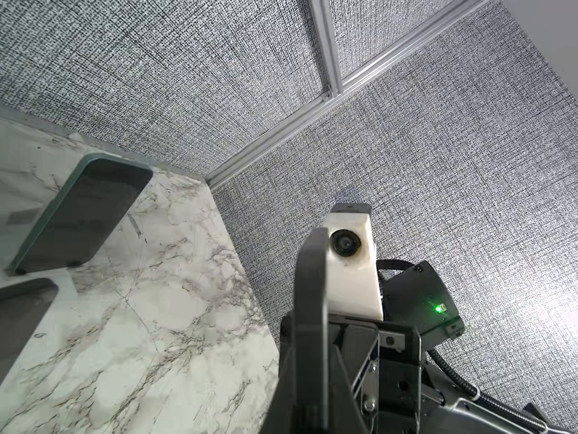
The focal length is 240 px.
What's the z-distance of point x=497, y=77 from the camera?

0.592 m

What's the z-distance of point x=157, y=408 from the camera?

0.335 m

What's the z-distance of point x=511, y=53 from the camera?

0.587 m

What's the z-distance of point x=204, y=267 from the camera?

0.560 m

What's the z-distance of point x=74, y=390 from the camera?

0.278 m

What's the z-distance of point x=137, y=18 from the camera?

0.381 m

